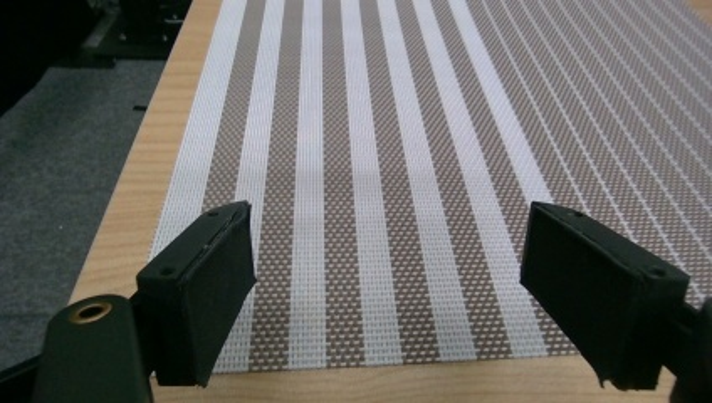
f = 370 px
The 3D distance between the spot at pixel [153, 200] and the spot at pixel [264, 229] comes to 4.4 cm.
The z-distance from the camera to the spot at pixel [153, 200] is 13.6 cm.
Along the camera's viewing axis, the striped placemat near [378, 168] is 14.9 cm out.
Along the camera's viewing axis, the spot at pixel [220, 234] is 7.9 cm out.
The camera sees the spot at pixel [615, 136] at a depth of 16.7 cm.
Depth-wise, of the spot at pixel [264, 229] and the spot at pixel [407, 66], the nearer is the spot at pixel [264, 229].
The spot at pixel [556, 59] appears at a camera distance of 19.9 cm.
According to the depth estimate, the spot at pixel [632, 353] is 6.6 cm from the camera.
